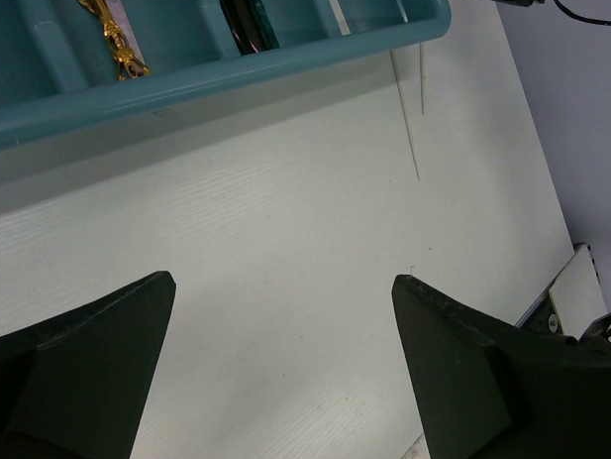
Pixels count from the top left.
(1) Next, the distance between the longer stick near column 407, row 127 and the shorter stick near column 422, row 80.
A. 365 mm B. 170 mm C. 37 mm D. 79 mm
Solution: D
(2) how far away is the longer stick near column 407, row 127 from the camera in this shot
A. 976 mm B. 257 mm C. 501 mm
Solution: C
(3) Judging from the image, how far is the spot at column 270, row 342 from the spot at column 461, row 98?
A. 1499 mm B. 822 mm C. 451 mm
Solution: C
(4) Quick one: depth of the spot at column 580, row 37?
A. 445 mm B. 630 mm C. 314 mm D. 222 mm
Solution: B
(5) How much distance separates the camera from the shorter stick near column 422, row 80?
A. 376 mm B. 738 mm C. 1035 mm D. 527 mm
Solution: D
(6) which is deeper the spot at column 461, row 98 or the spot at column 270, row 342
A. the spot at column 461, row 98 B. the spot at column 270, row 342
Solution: A
